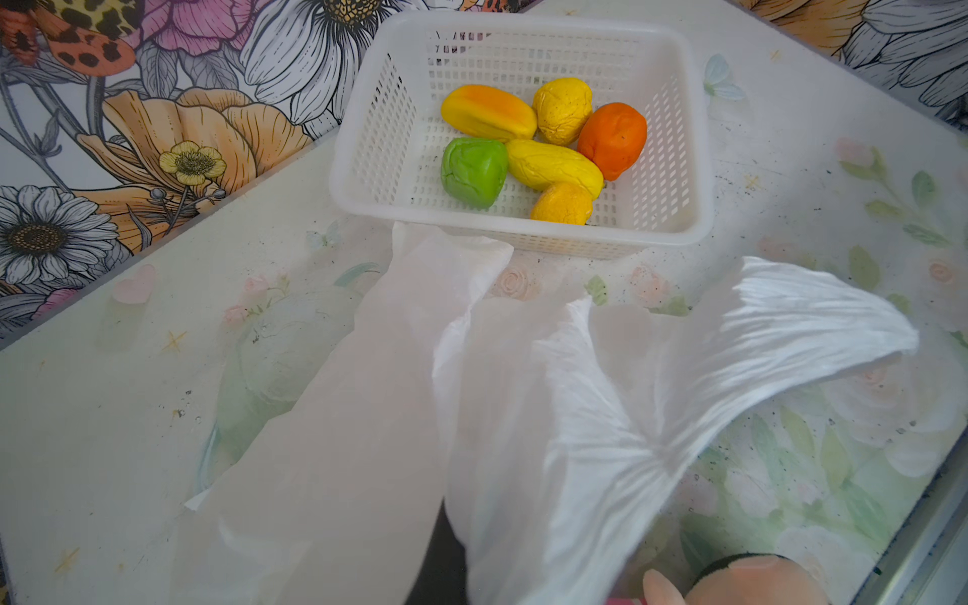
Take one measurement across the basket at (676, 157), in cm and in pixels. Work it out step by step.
Physical size ≈ 35.8 cm
Edges: (344, 116), (709, 149)
Apparent size = √((709 - 344)² + (149 - 116)²) = 366 px
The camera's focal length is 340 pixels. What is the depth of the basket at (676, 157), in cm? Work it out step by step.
Depth = focal length · physical size / apparent size = 340 · 35.8 / 366 = 33.3 cm
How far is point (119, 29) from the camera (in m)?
0.308
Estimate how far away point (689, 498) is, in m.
0.311
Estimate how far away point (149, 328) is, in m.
0.395
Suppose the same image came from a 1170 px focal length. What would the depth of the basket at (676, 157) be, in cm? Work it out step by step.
Depth = focal length · physical size / apparent size = 1170 · 35.8 / 366 = 114.4 cm
